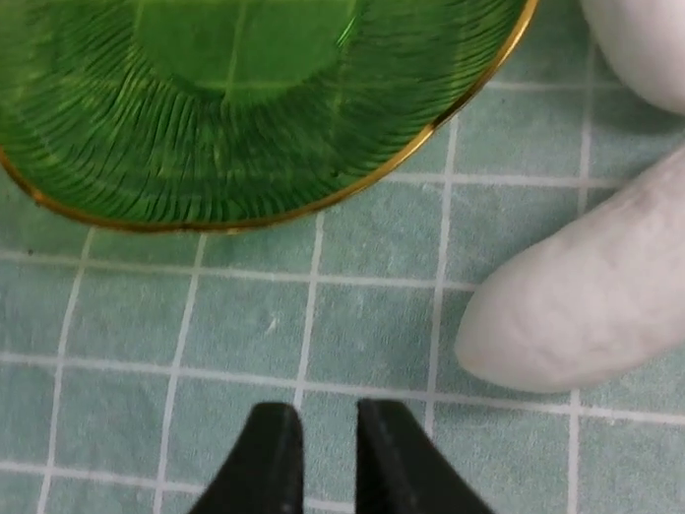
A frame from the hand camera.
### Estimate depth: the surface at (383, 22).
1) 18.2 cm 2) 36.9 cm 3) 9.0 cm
2

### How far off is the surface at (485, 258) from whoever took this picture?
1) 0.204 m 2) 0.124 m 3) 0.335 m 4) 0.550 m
3

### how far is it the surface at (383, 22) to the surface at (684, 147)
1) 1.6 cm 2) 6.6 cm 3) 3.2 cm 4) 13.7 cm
4

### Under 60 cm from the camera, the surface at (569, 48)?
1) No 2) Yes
2

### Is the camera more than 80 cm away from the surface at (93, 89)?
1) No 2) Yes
1

